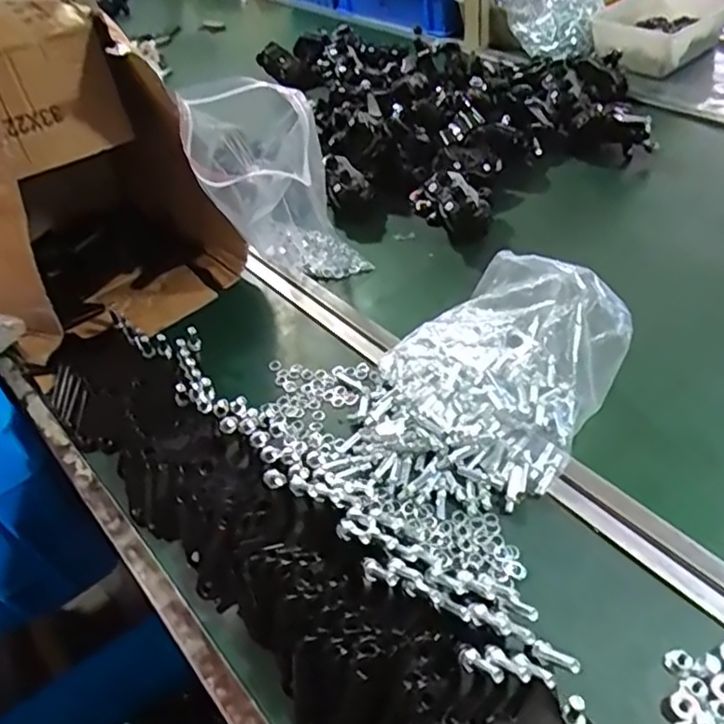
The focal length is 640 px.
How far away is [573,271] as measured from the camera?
0.562 m

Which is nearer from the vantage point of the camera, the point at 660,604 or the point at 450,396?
the point at 660,604

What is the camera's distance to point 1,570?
2.281 ft

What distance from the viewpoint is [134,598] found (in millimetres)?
1268

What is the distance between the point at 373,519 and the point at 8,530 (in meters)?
0.453

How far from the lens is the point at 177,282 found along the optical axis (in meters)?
0.781

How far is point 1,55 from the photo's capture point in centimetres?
61.6

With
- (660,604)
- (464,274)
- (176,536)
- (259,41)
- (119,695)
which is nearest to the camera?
(660,604)

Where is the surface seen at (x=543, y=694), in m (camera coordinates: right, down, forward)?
(0.115, 0.210, 0.407)

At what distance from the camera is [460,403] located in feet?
1.871

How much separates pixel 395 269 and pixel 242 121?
0.782 feet

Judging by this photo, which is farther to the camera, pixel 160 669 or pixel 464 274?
pixel 160 669

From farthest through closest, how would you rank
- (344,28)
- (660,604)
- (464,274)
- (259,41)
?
(259,41)
(344,28)
(464,274)
(660,604)

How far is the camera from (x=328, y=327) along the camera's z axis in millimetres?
694

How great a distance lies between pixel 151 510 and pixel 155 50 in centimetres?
134.8

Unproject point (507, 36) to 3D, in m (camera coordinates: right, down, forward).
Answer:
(0.284, -0.636, 1.259)

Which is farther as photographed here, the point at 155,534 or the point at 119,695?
the point at 119,695

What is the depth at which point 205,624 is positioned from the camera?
484mm

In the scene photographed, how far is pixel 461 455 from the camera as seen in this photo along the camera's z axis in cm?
54.2

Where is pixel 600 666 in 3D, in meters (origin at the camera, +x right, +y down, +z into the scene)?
(0.158, 0.202, 0.427)

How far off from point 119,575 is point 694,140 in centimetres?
124.6

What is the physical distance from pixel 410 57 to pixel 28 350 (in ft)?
2.589

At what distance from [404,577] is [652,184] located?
653 mm
